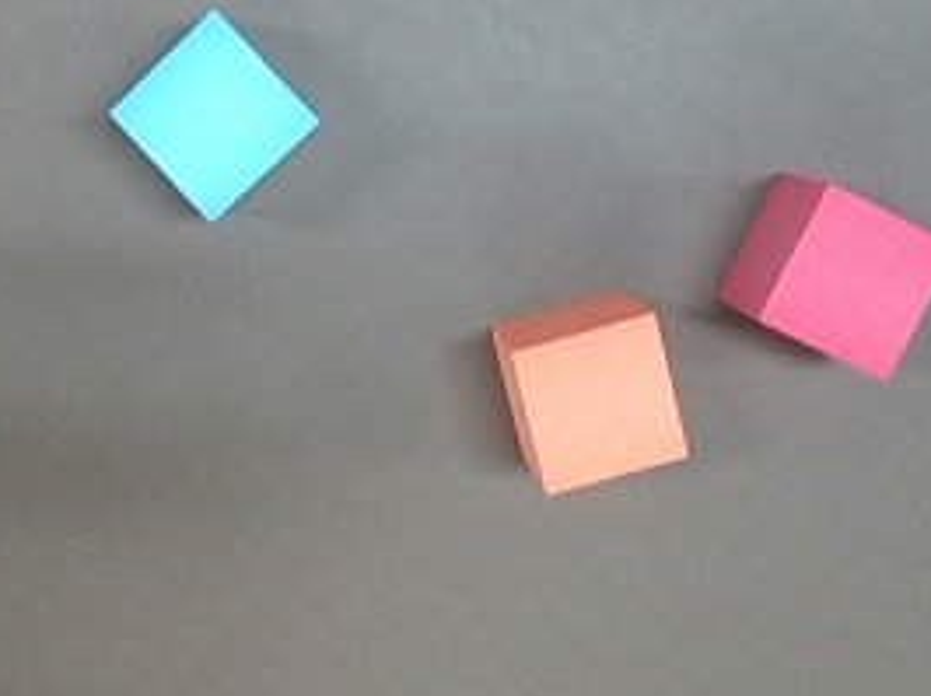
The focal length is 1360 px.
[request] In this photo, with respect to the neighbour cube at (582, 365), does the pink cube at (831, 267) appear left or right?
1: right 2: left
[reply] 1
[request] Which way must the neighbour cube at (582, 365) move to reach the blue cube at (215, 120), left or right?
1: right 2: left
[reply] 2
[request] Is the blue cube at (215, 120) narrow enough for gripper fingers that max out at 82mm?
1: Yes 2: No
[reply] 1
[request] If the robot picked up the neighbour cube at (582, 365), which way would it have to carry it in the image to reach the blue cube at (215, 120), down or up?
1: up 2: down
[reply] 1
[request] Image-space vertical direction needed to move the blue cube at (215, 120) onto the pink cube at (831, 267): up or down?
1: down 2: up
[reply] 1
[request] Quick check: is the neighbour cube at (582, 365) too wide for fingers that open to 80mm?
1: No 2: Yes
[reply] 1
